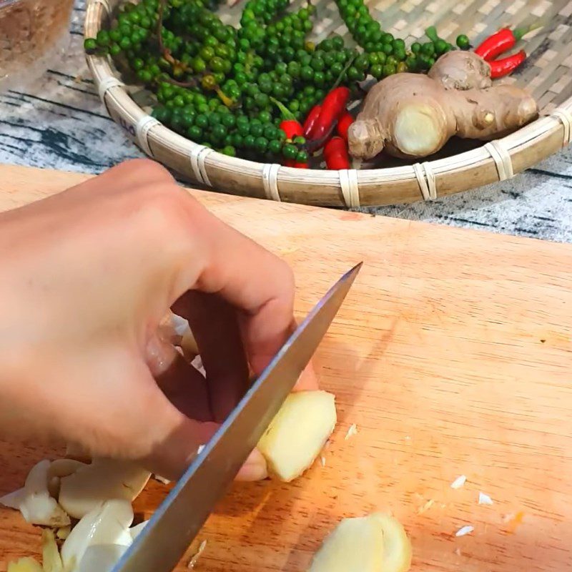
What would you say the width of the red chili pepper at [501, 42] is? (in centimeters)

1.1 centimeters

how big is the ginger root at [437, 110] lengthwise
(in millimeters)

81 millimeters

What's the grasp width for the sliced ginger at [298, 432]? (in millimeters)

19 millimeters

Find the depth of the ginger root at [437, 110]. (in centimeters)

46.0 centimeters

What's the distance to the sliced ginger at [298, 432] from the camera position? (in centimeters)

34.8 centimeters

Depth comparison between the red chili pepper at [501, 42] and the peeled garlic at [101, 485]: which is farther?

the red chili pepper

